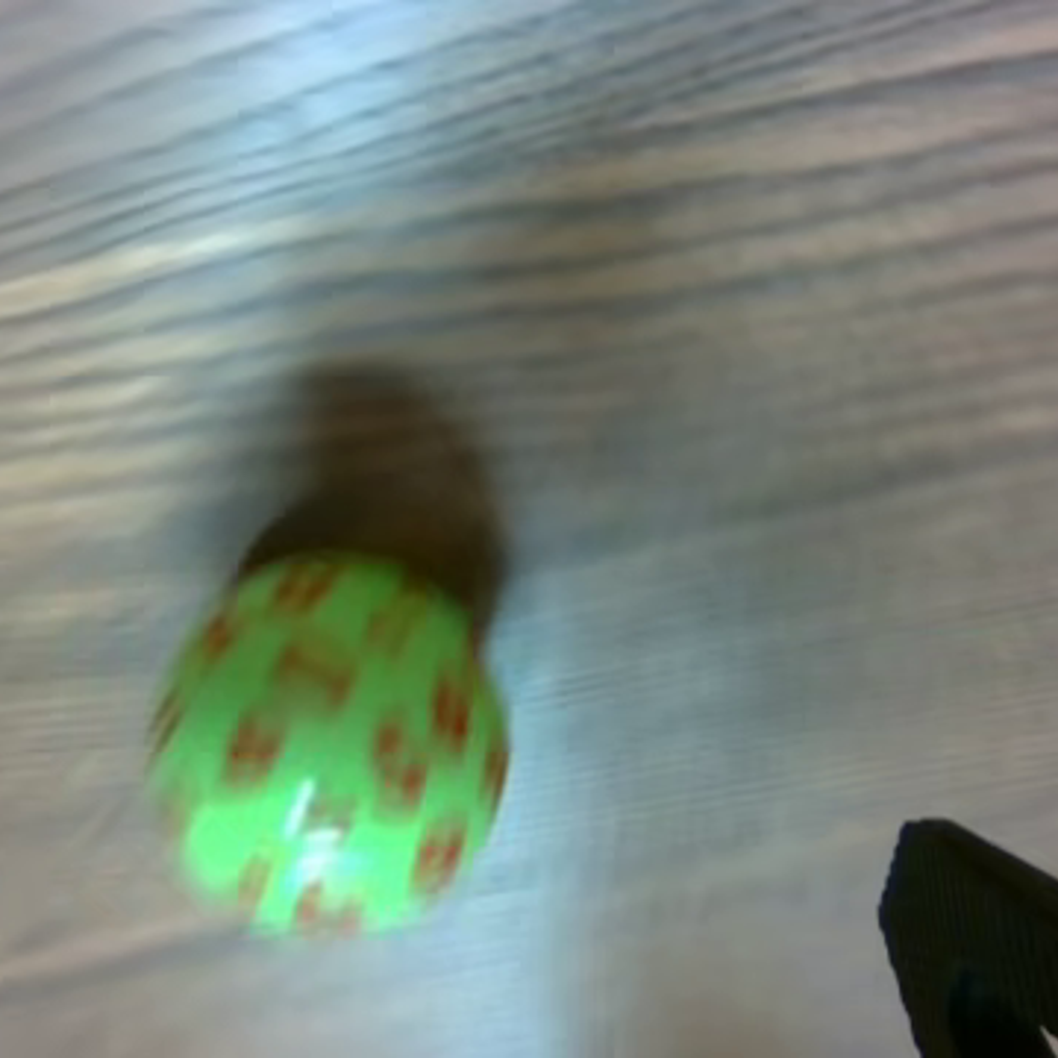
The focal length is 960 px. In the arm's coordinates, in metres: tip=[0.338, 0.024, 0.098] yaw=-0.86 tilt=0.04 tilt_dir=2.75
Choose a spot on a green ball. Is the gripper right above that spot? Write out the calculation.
Green ball: at (330, 750)
Spot straight below the gripper: (438, 470)
Error right in the image ≈ -0.015 m
Error up in the image ≈ -0.024 m
Image right, in the arm's axes = (cos(yaw), sin(yaw)) = (cos(-0.86), sin(-0.86)) = (0.652, -0.758)
Image up, in the arm's axes = (-sin(yaw), cos(yaw)) = (0.758, 0.652)
Move = error right * image right + error up * image up = -0.015 * (0.652, -0.758) + (-0.024) * (0.758, 0.652) = (-0.028, -0.004) m
Target = tip + move = (0.338, 0.024) + (-0.028, -0.004) = (0.310, 0.020) m
Length of the move = sqrt((-0.028)^2 + (-0.004)^2) = 0.028 m
Lined up (within 0.02 m)? 0.028 >= 0.02, so no
